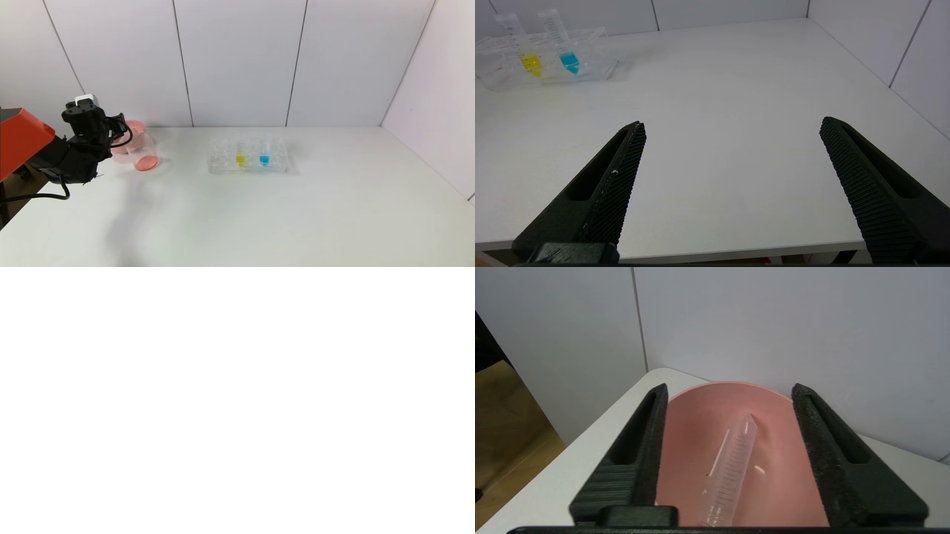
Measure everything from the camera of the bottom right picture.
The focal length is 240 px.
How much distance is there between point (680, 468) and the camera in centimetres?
23.0

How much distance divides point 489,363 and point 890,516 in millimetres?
1169

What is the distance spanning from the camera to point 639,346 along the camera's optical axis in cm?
35.7

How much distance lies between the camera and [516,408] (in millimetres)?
1280

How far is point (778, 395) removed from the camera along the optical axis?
0.757 feet

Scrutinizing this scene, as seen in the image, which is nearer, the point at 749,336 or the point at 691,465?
the point at 691,465

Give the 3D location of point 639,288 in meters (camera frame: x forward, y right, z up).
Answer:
(0.291, -0.086, 0.134)

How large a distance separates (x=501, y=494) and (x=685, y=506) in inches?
44.47

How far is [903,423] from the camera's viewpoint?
0.27 meters

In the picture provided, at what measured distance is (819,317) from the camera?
23.6cm

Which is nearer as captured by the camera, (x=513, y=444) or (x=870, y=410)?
(x=870, y=410)

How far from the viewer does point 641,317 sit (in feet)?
1.05

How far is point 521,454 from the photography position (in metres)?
1.08

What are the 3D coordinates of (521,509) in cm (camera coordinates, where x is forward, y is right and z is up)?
(21.9, -17.5, -10.2)

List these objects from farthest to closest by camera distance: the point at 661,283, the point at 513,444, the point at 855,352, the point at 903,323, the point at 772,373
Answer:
the point at 513,444 → the point at 772,373 → the point at 661,283 → the point at 855,352 → the point at 903,323

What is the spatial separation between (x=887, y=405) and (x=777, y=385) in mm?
122

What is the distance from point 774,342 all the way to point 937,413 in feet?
0.61

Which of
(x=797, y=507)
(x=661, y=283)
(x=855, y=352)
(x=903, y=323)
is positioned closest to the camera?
(x=797, y=507)

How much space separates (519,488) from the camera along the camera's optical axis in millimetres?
963

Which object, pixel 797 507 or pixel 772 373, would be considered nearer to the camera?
pixel 797 507

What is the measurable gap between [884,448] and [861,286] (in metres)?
0.20

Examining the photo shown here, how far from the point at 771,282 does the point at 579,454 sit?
0.27m

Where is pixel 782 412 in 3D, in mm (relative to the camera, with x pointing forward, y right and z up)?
(233, 71, -14)
